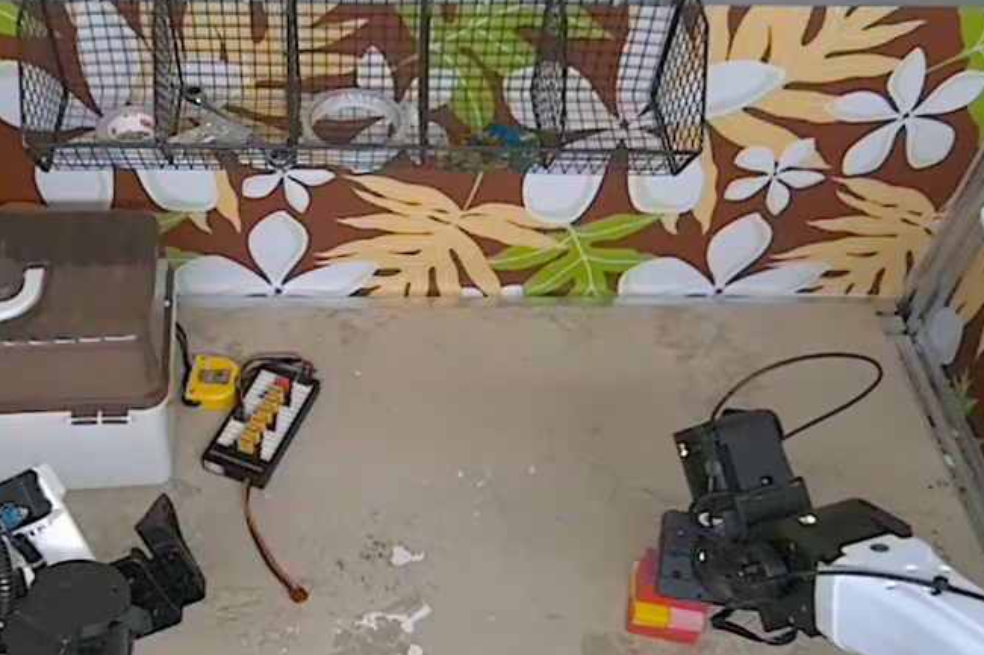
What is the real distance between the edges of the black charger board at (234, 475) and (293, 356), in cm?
14.8
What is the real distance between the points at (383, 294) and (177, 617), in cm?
61.2
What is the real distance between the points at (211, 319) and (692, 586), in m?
0.610
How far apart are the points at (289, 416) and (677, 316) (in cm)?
45.1
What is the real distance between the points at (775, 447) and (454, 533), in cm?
38.4
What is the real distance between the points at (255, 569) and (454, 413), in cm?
26.9
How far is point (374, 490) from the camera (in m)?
1.079
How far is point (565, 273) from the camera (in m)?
1.248
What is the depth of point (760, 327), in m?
1.224
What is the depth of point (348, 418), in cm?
113.8
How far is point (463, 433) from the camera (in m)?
1.119
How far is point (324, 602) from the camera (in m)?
1.001
